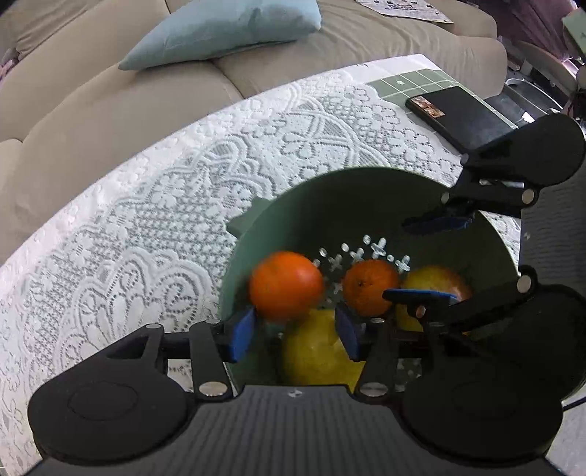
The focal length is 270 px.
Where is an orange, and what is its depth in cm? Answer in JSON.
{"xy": [285, 285], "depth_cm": 14.5}
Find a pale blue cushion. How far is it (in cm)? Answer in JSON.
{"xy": [204, 28], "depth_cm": 40.4}
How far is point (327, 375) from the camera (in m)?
0.150
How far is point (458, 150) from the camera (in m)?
0.299
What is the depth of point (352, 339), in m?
0.111
